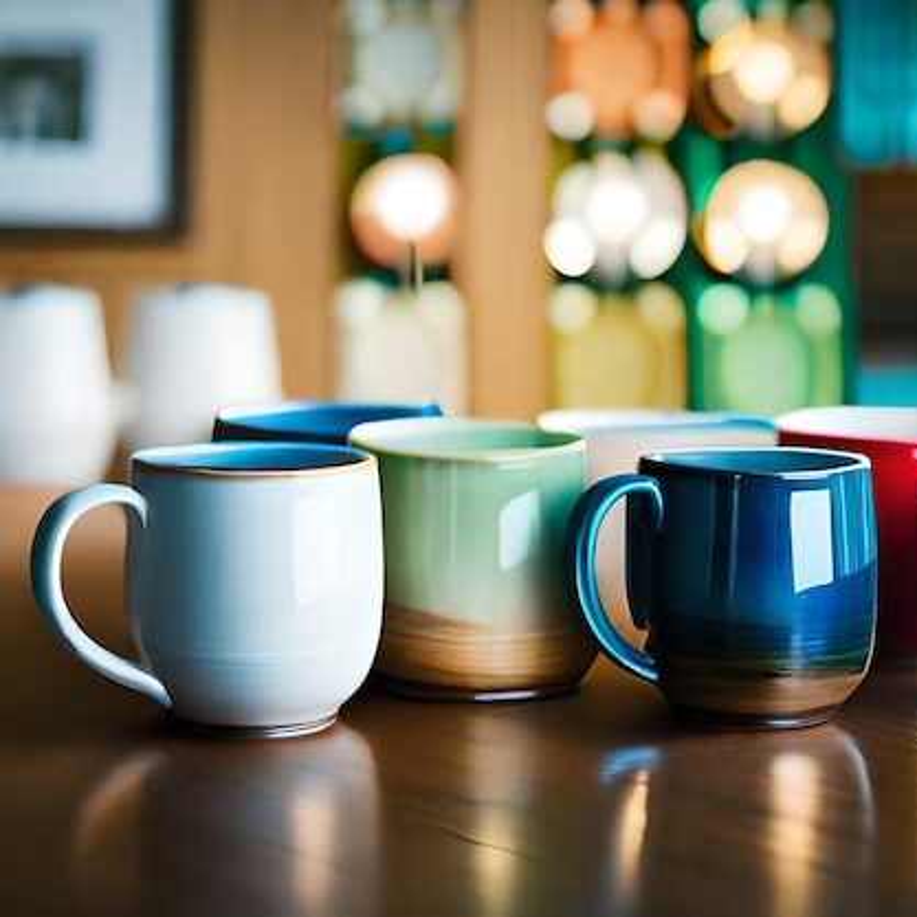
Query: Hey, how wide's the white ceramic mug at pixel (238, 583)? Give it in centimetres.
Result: 12.0
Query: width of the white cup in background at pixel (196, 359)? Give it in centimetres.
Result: 8.4
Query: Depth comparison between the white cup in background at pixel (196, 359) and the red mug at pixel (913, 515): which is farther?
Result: white cup in background
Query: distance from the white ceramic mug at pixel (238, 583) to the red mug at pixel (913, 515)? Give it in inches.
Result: 10.8
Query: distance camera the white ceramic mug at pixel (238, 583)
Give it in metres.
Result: 0.894
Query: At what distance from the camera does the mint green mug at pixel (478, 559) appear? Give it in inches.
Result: 37.3
